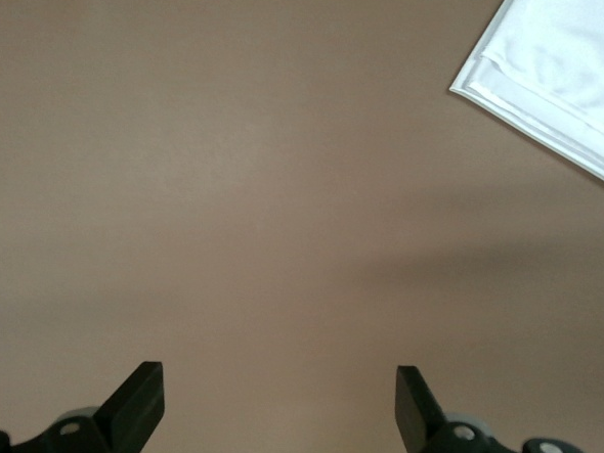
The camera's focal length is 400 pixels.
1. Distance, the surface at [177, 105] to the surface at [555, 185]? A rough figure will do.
About 0.52 m.
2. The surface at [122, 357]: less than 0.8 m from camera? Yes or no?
Yes.
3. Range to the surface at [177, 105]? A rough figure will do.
It's 0.54 m away.
